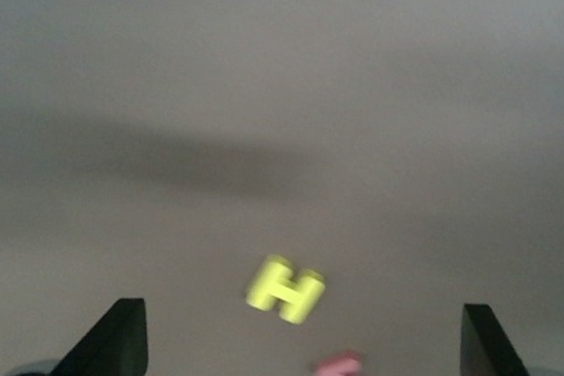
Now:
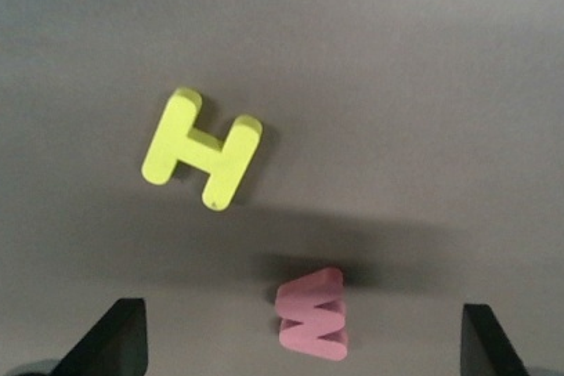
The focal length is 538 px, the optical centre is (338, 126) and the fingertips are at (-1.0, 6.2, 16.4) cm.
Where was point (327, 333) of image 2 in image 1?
out of view
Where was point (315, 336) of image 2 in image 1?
out of view
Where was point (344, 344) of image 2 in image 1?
out of view
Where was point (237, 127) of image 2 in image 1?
[311, 280]
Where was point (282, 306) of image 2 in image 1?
[321, 375]
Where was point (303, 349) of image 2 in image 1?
out of view
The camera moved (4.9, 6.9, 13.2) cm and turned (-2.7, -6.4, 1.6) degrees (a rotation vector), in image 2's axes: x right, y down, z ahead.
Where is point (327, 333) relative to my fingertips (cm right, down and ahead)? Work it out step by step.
In image 1: out of view, so can't triangulate
Estimated depth ≈ 18.5 cm
Right of the camera = (x − centre x) × depth / focal length = (327 − 338) × 18.5 / 538 = -0.4 cm
Down from the camera = (y − centre y) × depth / focal length = (333 − 126) × 18.5 / 538 = 7.1 cm
From the fingertips = (right, down, depth) − fingertips = (-0.4, 7.1, 18.5) − (-1.0, 6.2, 16.4) = (0.6, 0.9, 2.1) cm
Would the fingertips close on that exact spot? no
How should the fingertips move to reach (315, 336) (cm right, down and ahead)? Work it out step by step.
In image 1: out of view, so can't triangulate
Estimated depth ≈ 18.2 cm
Right of the camera = (x − centre x) × depth / focal length = (315 − 338) × 18.2 / 538 = -0.8 cm
Down from the camera = (y − centre y) × depth / focal length = (336 − 126) × 18.2 / 538 = 7.1 cm
From the fingertips = (right, down, depth) − fingertips = (-0.8, 7.1, 18.2) − (-1.0, 6.2, 16.4) = (0.2, 0.9, 1.8) cm
Would the fingertips close on that exact spot? no
